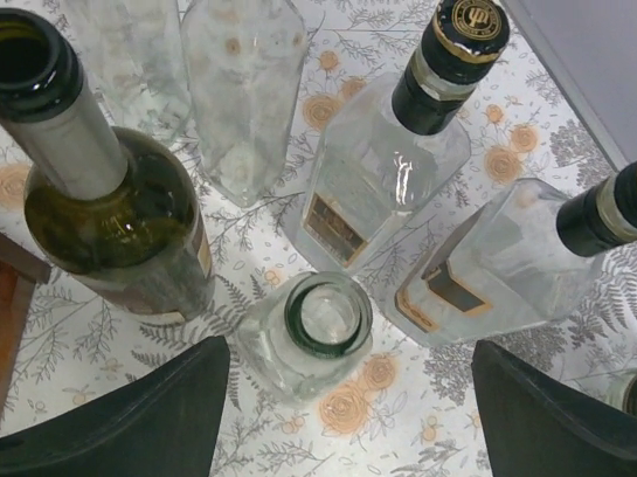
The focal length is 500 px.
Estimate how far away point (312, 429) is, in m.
0.407
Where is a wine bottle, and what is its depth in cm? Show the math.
Position in the image: (111, 207)
Opposite edges: (25, 219), (123, 128)
Apparent span = sqrt((123 - 25)^2 + (219 - 128)^2) = 134 px
Real span: about 5.6 cm
Depth = focal length * real span / apparent span = 500 * 5.6 / 134 = 20.9 cm
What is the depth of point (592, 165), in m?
0.522
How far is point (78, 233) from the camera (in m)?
0.206
